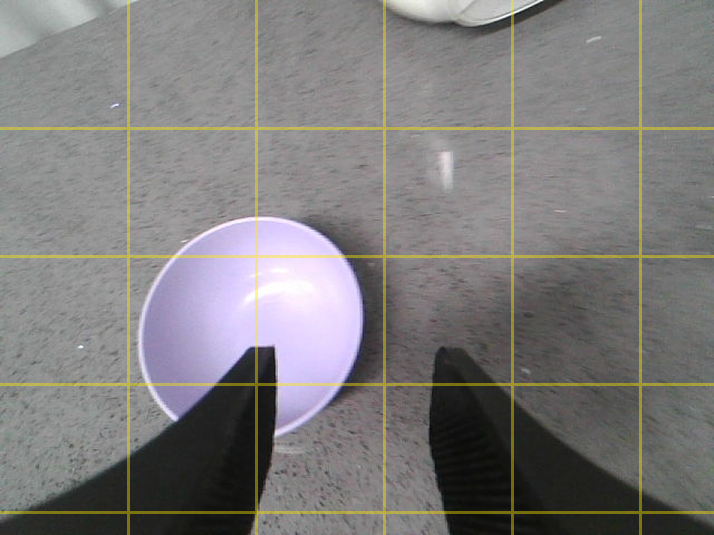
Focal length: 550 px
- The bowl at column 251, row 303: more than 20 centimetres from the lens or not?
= Yep
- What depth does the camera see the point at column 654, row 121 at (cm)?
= 37
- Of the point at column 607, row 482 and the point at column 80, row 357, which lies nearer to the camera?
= point at column 607, row 482
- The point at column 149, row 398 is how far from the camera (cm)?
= 36
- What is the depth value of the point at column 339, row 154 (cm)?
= 41
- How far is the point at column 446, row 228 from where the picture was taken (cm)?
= 37
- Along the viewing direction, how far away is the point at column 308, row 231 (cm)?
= 33
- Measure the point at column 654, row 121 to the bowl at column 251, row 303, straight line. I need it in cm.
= 29
